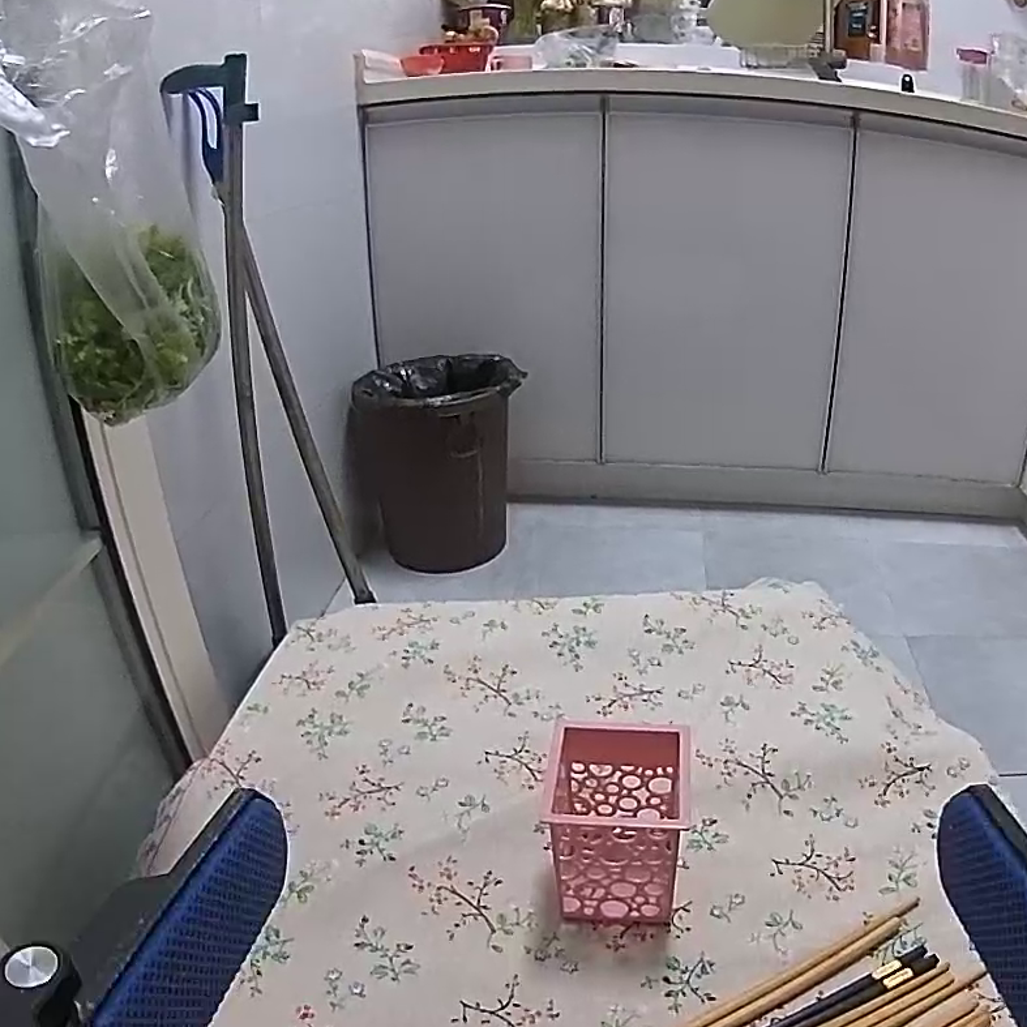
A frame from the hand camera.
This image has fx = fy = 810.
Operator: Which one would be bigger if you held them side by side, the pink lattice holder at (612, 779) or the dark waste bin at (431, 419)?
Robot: the dark waste bin
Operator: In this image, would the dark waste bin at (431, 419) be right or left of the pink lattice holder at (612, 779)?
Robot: left
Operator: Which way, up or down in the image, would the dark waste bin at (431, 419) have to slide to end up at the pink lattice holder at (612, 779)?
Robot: down
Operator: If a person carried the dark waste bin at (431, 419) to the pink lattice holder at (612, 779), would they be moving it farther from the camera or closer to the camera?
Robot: closer
